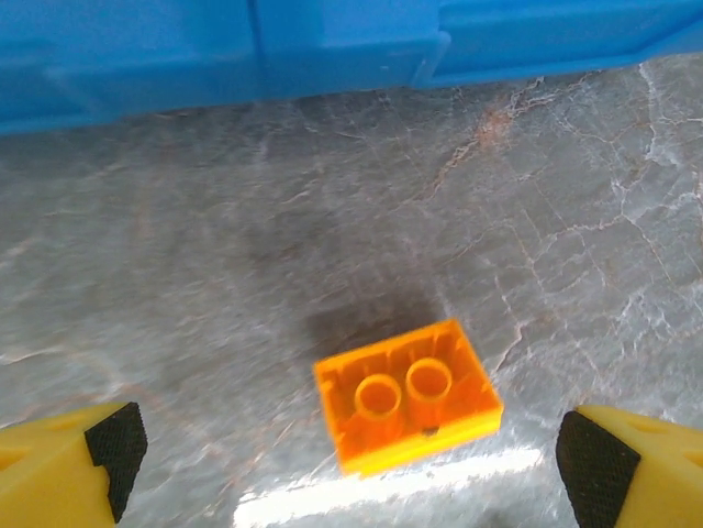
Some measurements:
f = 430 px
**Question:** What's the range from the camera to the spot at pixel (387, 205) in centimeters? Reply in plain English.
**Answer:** Depth: 14.9 cm.

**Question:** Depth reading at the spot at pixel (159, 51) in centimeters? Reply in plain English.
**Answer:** The camera is 8.4 cm from the spot at pixel (159, 51).

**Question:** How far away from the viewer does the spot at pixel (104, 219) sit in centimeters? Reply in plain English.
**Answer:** About 13.8 cm from the camera.

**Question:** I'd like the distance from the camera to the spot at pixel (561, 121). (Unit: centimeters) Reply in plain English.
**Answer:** 15.5 cm from the camera.

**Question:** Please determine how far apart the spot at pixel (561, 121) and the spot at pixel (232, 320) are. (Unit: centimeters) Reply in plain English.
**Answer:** It's about 13.6 cm.

